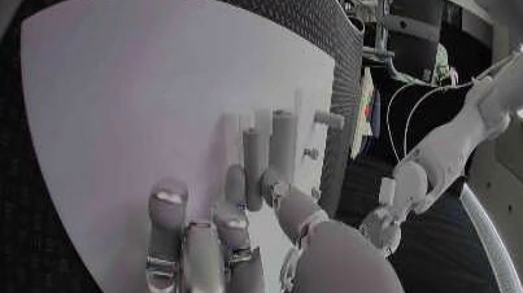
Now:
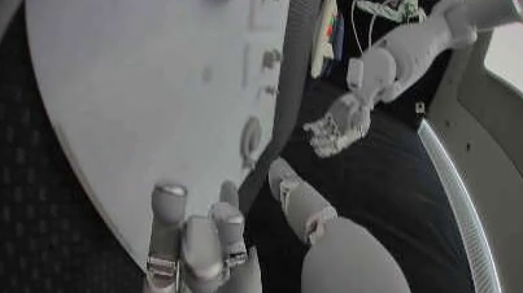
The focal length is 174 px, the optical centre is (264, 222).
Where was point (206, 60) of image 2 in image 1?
[253, 245]
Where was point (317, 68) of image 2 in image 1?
[356, 147]
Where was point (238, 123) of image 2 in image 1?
[278, 264]
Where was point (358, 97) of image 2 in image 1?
[391, 212]
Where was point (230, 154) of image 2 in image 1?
[270, 289]
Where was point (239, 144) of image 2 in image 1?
[279, 276]
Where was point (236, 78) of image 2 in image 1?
[278, 236]
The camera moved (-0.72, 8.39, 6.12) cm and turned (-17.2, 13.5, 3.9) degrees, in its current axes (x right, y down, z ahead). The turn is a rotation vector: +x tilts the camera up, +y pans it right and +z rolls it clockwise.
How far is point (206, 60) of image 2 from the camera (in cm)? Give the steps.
Match in image 1: (253, 245)
Lens distortion: too large to triangulate
Depth: about 12.8 cm
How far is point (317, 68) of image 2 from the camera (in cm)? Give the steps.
Match in image 1: (356, 147)
Lens distortion: too large to triangulate
Depth: about 121.7 cm
